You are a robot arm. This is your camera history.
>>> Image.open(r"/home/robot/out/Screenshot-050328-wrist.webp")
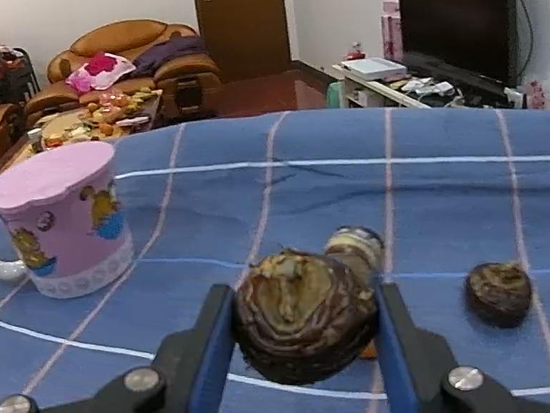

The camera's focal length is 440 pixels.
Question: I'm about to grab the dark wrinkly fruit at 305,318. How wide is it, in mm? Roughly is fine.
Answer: 35 mm.

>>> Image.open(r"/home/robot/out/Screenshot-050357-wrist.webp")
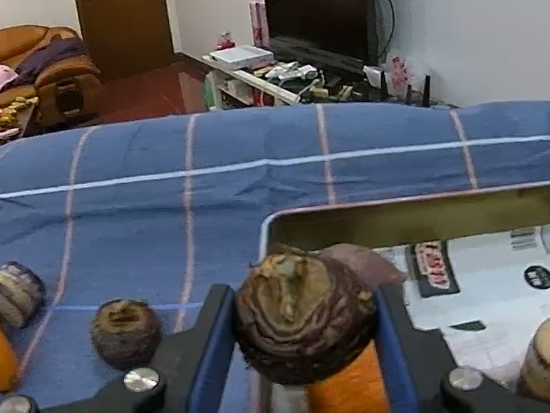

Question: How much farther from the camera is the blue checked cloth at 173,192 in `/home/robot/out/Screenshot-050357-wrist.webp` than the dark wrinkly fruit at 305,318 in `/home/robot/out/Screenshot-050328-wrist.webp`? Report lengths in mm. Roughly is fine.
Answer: 169 mm.

